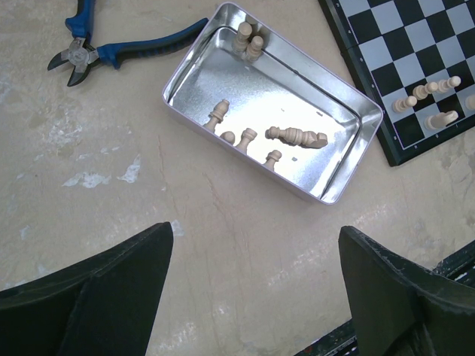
nearest to the jaws — the pawn located at (221, 108) or the metal tin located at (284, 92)?
pawn
How far past the fingertips, in the pointing direction, is the blue handle located at (115, 53) in centimetres? Roughly is fine.
20
Which direction and how far sideways to align the fingertips with the blue handle located at (115, 53) in centimetres? Roughly is fine. Count right as positive.
-14
